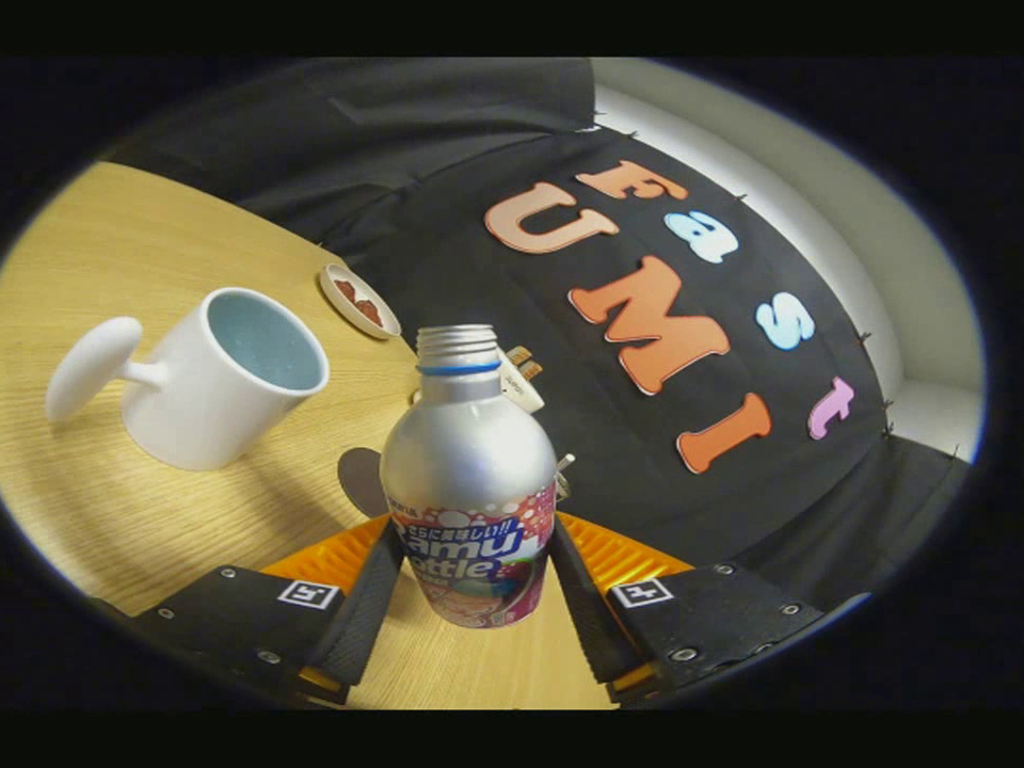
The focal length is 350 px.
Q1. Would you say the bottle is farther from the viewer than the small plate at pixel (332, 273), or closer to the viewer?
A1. Closer

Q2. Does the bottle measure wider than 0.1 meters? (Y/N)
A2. N

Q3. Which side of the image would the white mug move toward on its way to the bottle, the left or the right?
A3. Right

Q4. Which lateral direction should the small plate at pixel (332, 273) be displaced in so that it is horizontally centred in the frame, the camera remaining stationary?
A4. Right

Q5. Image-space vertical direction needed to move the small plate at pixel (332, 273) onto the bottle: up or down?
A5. Down

